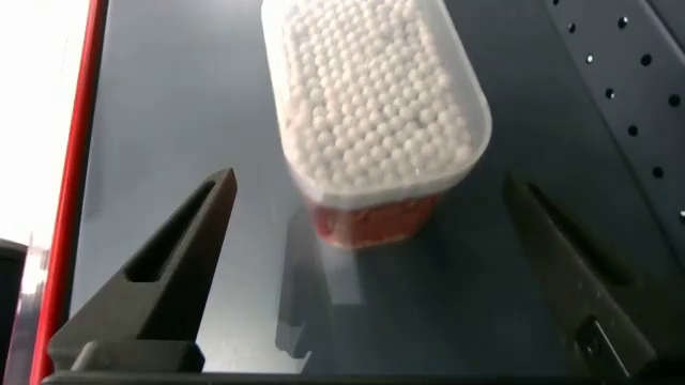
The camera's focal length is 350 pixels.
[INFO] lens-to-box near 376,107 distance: 10.8 centimetres
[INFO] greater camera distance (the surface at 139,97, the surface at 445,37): The surface at 139,97
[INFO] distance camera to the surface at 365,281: 16.1 centimetres
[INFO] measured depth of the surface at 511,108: 19.8 centimetres
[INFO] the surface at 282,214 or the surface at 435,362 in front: The surface at 435,362
